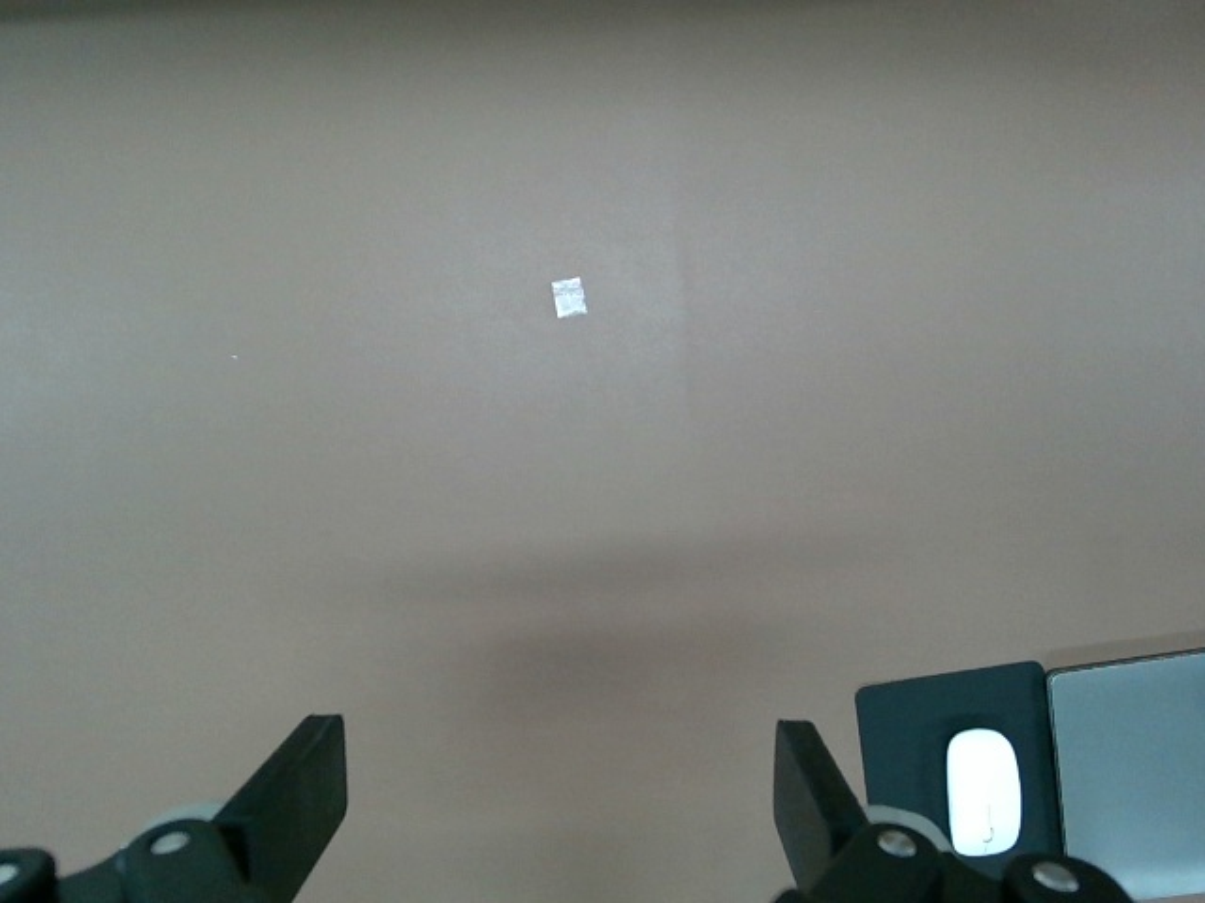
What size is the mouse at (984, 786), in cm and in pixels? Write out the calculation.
Real span: about 11.0 cm
Endpoints: (984, 728), (984, 855)
Apparent span = 855 - 728 = 127 px
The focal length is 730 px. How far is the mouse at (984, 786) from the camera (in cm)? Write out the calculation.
Distance = focal length * real span / apparent span = 730 * 11.0 / 127 = 63.2 cm
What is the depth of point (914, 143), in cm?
57.9
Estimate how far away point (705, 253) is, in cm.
58.8
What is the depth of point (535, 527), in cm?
60.7
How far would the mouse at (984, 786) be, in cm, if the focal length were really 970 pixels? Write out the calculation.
Distance = focal length * real span / apparent span = 970 * 11.0 / 127 = 84.0 cm
